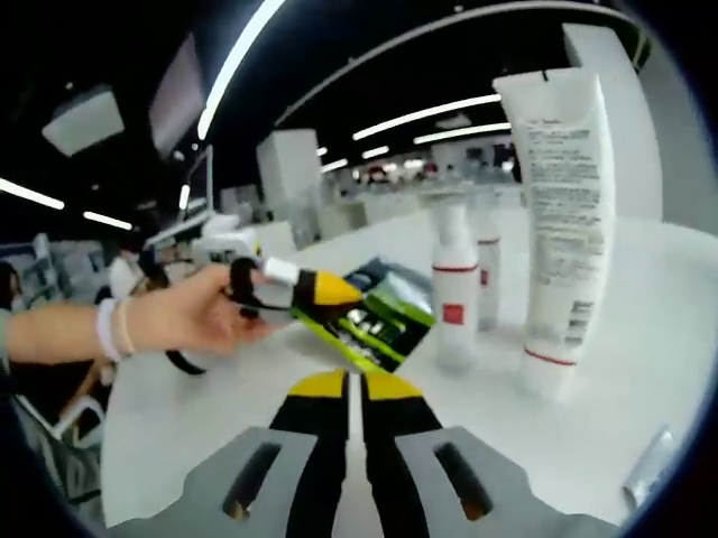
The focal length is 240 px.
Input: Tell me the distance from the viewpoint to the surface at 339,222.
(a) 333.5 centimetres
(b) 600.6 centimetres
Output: a
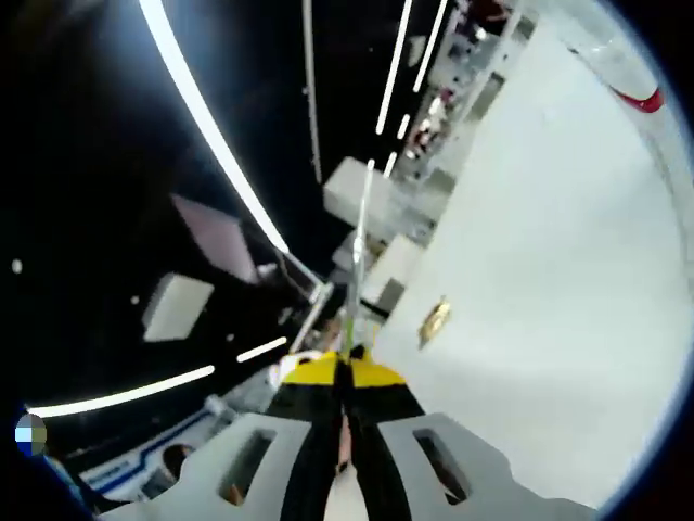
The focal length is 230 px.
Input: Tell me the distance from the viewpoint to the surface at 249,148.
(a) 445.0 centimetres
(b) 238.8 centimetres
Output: b
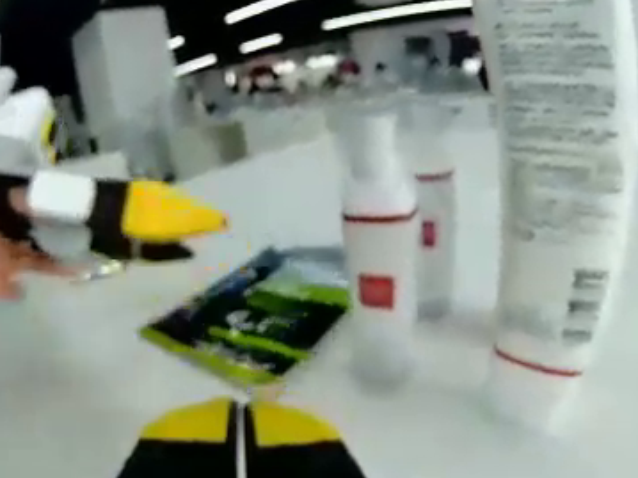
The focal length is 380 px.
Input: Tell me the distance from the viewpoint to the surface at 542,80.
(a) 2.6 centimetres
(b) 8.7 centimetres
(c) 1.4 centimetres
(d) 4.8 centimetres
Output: b
